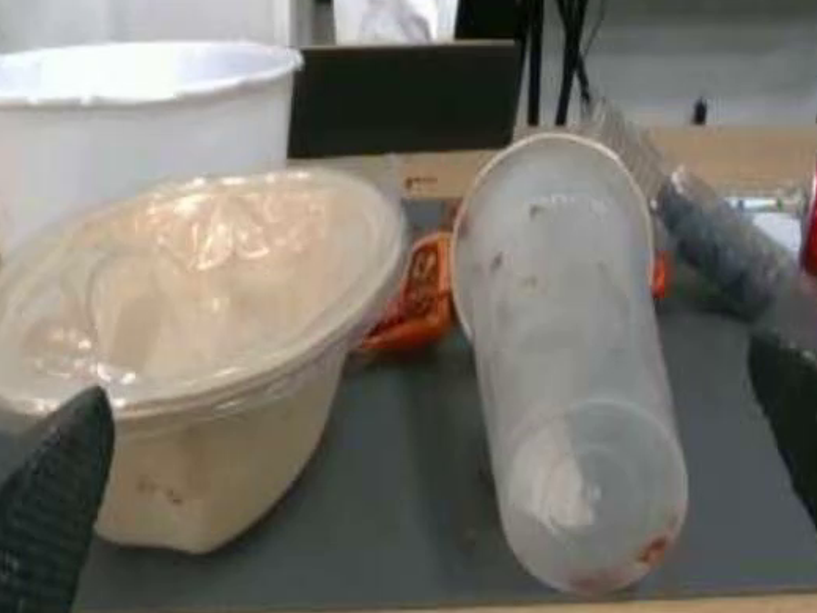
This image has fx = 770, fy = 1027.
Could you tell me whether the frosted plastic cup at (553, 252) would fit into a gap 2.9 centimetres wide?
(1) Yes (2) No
2
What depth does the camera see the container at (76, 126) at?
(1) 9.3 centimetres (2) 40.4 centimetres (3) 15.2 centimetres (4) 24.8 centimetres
2
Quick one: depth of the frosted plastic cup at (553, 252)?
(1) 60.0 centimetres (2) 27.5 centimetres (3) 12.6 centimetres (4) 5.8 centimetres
2
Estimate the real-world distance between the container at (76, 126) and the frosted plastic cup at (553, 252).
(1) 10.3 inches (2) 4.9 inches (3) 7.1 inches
1
